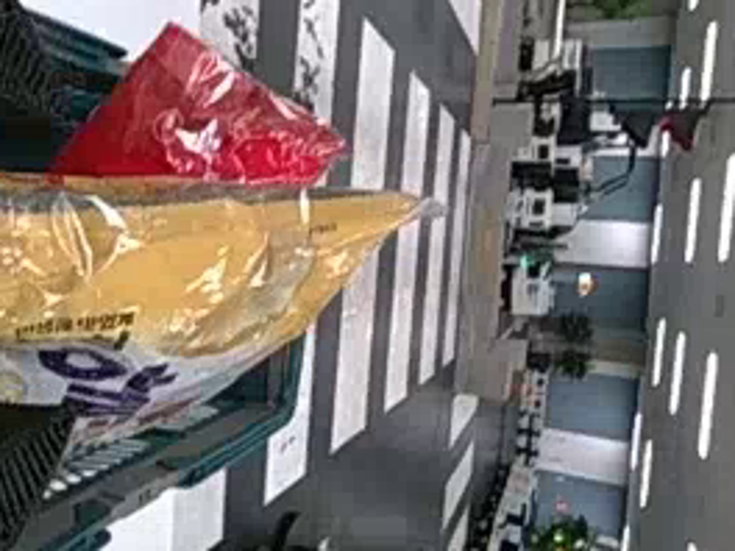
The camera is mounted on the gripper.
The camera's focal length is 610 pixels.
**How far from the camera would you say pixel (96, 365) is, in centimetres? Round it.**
19 centimetres

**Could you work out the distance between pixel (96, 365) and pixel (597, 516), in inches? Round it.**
607 inches

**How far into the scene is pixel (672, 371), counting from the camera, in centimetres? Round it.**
1038 centimetres

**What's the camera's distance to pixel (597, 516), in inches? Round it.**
544 inches

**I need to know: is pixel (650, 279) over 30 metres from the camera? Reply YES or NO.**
NO

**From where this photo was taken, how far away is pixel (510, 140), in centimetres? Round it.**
654 centimetres

